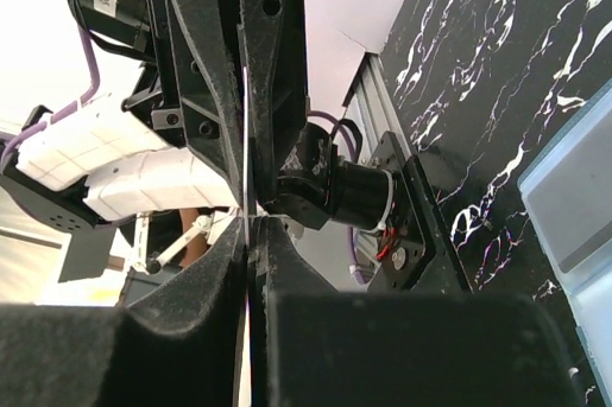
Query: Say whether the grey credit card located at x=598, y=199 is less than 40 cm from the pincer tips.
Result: yes
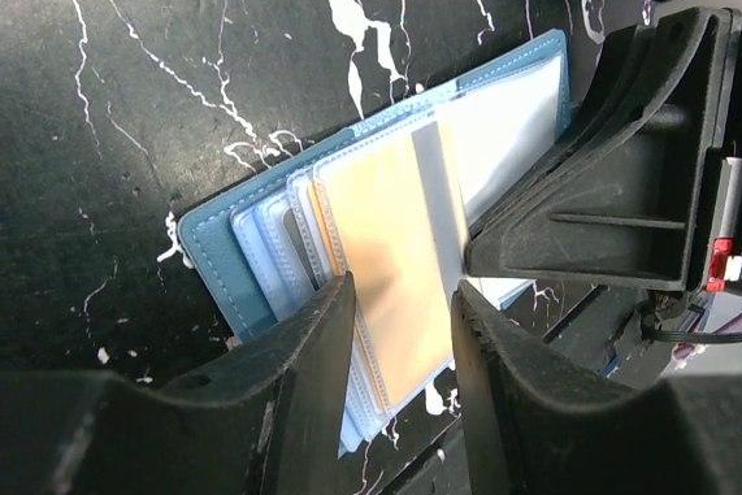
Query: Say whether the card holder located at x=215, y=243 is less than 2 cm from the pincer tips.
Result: no
